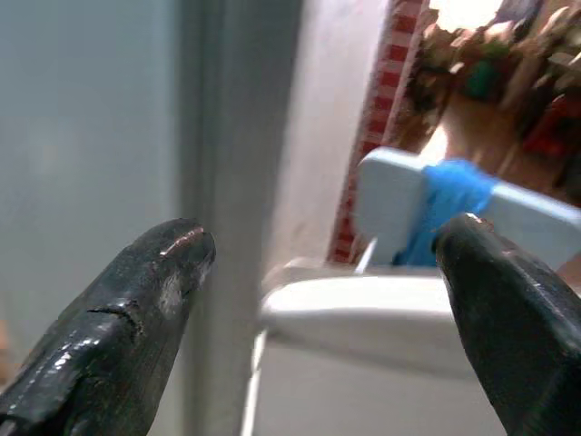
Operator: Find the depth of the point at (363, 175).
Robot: 0.74 m
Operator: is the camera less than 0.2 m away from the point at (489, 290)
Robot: yes
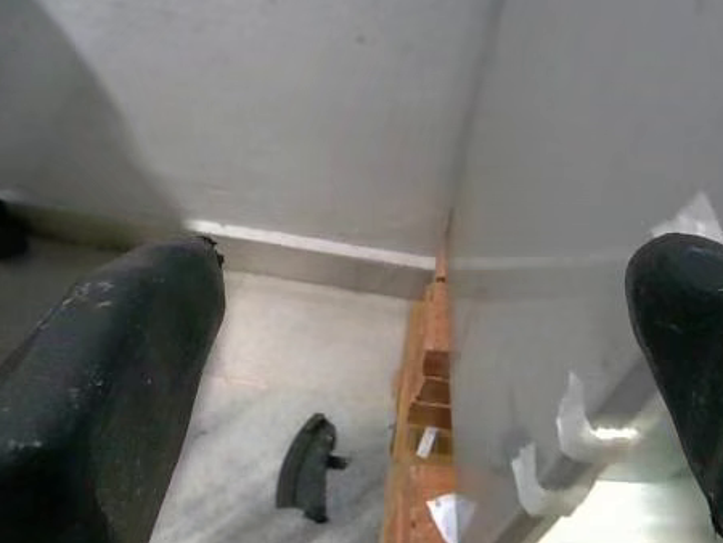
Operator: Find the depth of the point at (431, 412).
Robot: 0.80 m
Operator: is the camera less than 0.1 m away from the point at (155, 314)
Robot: yes
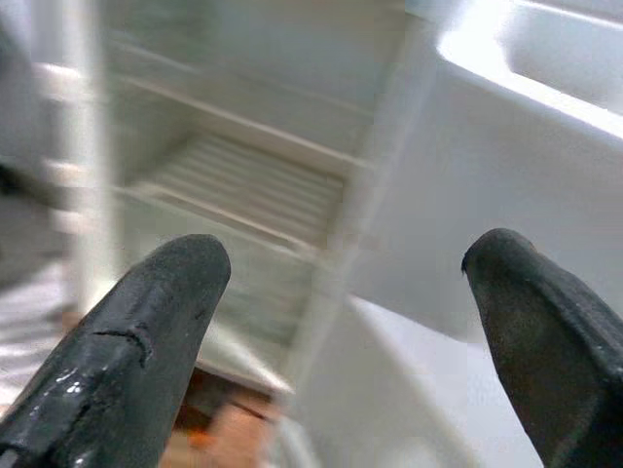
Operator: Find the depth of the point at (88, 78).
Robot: 0.46 m
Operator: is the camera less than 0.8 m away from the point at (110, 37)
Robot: yes
